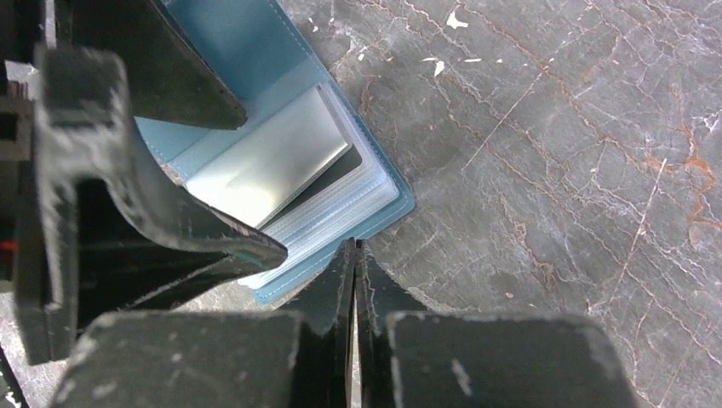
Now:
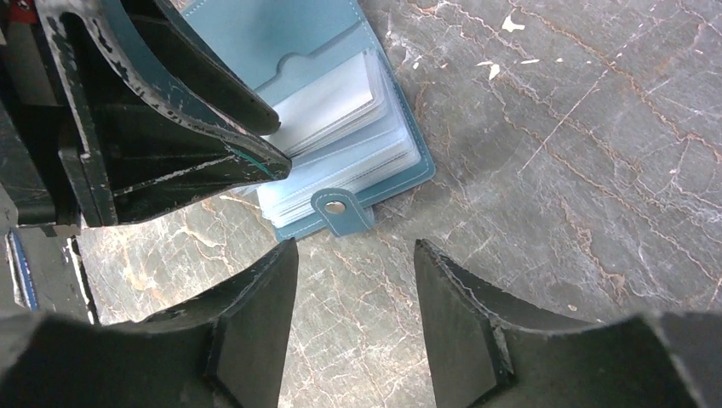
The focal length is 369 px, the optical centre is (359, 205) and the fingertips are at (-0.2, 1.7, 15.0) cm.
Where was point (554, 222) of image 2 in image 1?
[494, 217]
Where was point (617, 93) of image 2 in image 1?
[549, 97]
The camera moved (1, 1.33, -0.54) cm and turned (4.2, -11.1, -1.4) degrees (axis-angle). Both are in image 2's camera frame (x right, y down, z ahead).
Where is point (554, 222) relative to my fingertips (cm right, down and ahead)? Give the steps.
Match in image 1: (494, 217)
Lens distortion: small
With the camera's turn undone = (494, 217) rotated by (-4.2, 11.1, 1.4) degrees = (583, 251)
Disparity in x = 583 − 554 = 29 px
Pixels from centre = 583 − 359 = 224 px
Depth = (focal length × move right − pixels from centre × move ahead) ÷ disparity = (369 × 1 − 224 × (-0.54)) ÷ 29 = (369 − (-120.96)) ÷ 29 = 489.96 ÷ 29 = 16.9 cm
Right of the camera = (x − centre x) × depth ÷ focal length = (554 − 359) × 16.9 ÷ 369 = 8.9 cm
Down from the camera = (y − centre y) × depth ÷ focal length = (222 − 205) × 16.9 ÷ 369 = 0.8 cm
From the fingertips = (right, down, depth) − fingertips = (8.9, 0.8, 16.9) − (-0.2, 1.7, 15.0) = (9.1, -0.9, 1.9) cm
Would closing now pinch that exact spot? no
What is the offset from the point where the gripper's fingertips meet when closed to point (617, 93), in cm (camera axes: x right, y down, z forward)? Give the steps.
Match in image 1: (549, 97)
Lens distortion: small
With the camera's turn undone = (549, 97) rotated by (-4.2, 11.1, 1.4) degrees = (648, 120)
Disparity in x = 648 − 617 = 31 px
Pixels from centre = 648 − 359 = 289 px
Depth = (focal length × move right − pixels from centre × move ahead) ÷ disparity = (369 × 1 − 289 × (-0.54)) ÷ 31 = (369 − (-156.06)) ÷ 31 = 525.06 ÷ 31 = 16.9 cm
Right of the camera ≈ 12.0 cm
Down from the camera ≈ -5.2 cm
From the fingertips = (right, down, depth) − fingertips = (12.0, -5.2, 16.9) − (-0.2, 1.7, 15.0) = (12.2, -6.9, 1.9) cm
Would closing now pinch that exact spot? no
